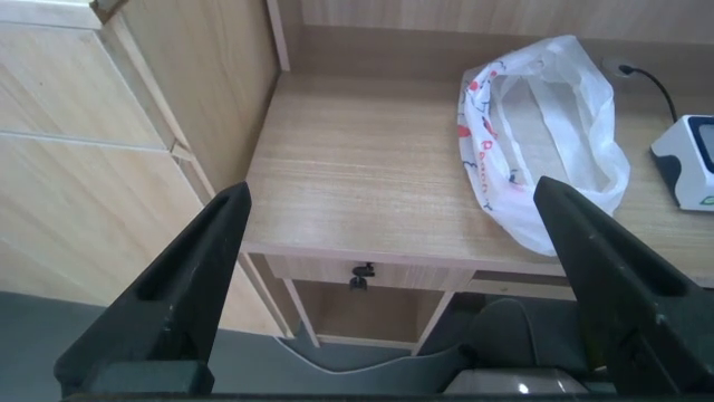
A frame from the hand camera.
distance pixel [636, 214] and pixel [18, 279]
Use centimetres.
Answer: 137.6 cm.
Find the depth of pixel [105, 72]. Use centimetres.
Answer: 29.9 cm.
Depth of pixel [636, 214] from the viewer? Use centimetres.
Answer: 47.1 cm.
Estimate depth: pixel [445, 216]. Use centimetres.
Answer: 46.5 cm.
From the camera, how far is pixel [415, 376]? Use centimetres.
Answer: 102.5 cm.
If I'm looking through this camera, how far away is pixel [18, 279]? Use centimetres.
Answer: 97.8 cm.
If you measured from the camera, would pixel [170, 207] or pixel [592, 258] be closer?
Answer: Pixel [592, 258].
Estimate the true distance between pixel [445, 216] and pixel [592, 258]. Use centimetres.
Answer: 37.2 cm.
